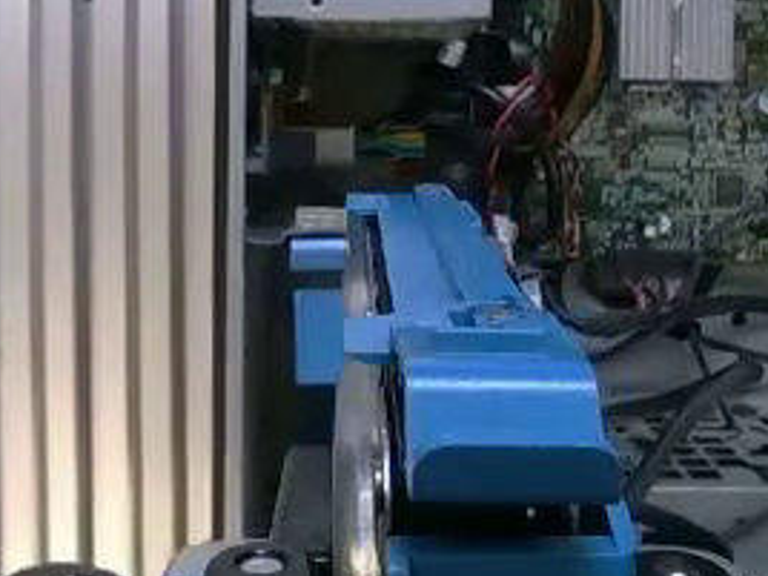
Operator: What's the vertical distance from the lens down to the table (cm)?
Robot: approximately 47 cm
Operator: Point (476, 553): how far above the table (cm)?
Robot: approximately 36 cm
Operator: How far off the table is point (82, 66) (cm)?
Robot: approximately 0 cm
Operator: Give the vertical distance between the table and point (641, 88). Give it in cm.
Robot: approximately 3 cm
